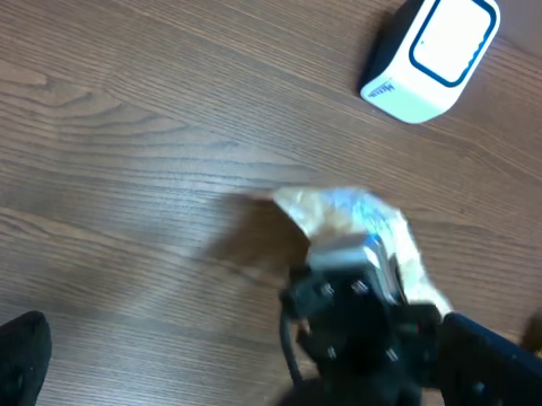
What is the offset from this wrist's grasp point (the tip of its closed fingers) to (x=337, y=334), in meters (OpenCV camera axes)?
(0.053, 0.053, 0.153)

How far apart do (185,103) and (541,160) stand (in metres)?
0.50

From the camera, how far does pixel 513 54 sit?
1.727 ft

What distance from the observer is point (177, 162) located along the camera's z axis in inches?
13.98

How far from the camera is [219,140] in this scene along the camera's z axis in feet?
1.22

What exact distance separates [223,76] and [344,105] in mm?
145

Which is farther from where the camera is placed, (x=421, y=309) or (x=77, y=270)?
(x=77, y=270)

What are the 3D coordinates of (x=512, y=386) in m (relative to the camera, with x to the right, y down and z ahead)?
(0.042, 0.032, 0.068)

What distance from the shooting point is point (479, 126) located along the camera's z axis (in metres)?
0.50

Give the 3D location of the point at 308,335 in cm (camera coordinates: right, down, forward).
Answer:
(2.7, 9.6, 26.7)

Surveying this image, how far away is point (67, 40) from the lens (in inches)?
12.57

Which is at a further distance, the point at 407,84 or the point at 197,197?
the point at 407,84

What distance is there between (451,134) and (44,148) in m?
0.47

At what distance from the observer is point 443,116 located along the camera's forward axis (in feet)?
1.57

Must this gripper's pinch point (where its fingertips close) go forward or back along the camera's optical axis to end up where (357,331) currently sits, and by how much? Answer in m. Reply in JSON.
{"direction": "forward", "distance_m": 0.145}

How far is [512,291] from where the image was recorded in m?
0.52

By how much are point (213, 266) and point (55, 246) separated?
148 millimetres

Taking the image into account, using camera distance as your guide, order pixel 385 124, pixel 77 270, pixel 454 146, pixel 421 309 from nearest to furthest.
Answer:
1. pixel 421 309
2. pixel 77 270
3. pixel 385 124
4. pixel 454 146

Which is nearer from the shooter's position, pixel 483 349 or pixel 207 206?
pixel 483 349

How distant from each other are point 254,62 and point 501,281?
0.43 meters

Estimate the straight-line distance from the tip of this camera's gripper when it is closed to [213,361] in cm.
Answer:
30.3

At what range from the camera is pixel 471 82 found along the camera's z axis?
0.50 metres

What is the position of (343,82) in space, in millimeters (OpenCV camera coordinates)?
(82, -137, 427)

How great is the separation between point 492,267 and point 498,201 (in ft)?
0.29

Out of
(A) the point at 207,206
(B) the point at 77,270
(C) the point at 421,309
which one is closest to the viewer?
(C) the point at 421,309

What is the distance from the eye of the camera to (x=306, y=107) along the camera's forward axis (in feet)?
1.34

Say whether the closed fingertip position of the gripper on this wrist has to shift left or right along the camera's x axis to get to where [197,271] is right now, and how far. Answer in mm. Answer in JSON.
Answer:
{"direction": "left", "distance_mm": 65}
